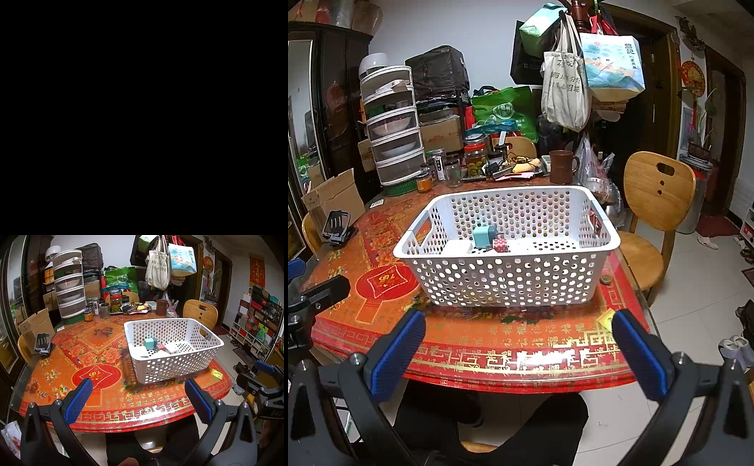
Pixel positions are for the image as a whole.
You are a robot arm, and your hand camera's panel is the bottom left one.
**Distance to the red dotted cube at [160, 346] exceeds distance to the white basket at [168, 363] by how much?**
Roughly 0.157 metres

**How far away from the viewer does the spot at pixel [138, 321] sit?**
Roughly 0.405 metres

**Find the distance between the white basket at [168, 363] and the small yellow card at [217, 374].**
Roughly 0.251 metres

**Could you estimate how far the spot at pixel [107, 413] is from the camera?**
Roughly 0.250 metres

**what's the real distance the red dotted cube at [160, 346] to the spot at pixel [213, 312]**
Roughly 0.870 metres

